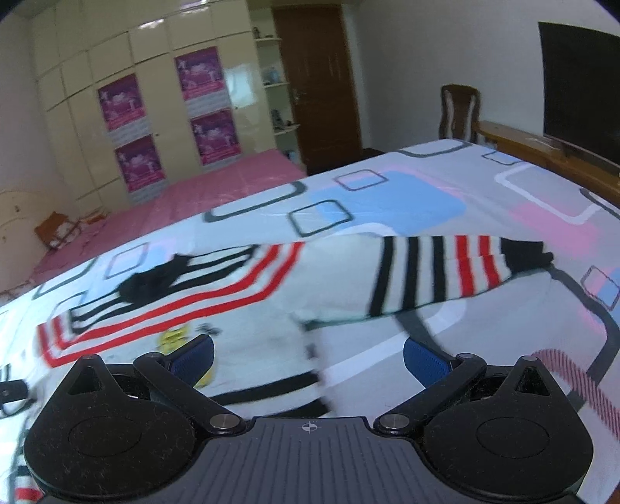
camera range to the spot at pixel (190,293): 0.390 m
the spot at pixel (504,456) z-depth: 0.038 m
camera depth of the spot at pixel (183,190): 1.678 m
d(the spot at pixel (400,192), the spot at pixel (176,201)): 1.395 m
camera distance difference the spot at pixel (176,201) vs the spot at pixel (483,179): 1.000 m
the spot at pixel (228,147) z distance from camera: 2.396 m
